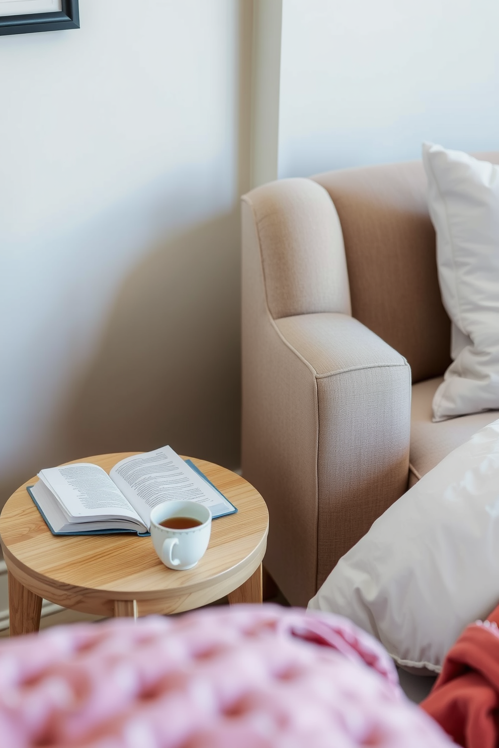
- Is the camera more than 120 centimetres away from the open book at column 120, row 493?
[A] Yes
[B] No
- A
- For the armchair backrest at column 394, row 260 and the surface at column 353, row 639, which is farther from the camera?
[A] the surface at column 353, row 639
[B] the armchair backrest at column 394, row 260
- B
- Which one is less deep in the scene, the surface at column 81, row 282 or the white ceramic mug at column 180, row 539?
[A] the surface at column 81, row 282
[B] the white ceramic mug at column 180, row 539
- B
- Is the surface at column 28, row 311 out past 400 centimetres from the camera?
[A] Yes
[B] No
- B
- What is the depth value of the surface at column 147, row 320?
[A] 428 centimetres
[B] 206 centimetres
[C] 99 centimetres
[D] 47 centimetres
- B
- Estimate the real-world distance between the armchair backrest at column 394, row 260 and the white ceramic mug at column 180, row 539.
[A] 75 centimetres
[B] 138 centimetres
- A
